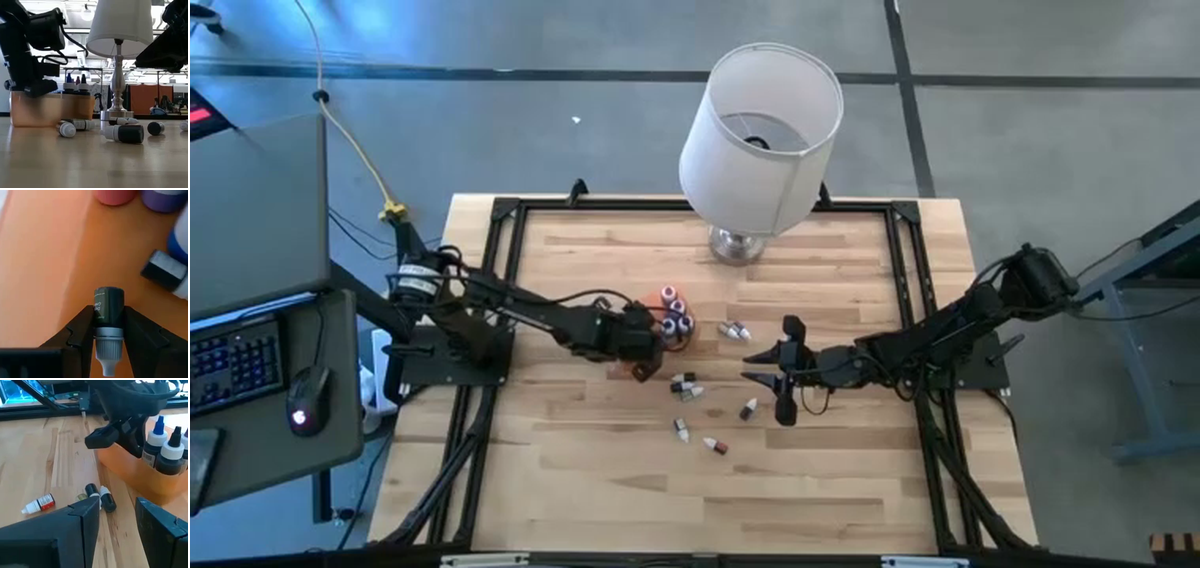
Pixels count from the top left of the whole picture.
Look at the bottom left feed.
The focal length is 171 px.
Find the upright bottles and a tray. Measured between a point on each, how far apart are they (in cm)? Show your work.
Upright bottles: at (176, 442), depth ≈ 21.5 cm
Tray: at (163, 479), depth ≈ 23.2 cm
Difference in the image plane ≈ 4.8 cm
Depth difference = 23.2 − 21.5 = 1.7 cm
Total distance = √(difference in the image plane² + depth difference²) = √(4.8² + 1.7²) = 5.1 cm
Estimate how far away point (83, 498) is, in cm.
25.7
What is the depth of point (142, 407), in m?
0.255
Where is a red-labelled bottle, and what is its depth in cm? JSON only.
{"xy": [38, 504], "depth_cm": 25.2}
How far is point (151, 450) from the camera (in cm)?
25.3
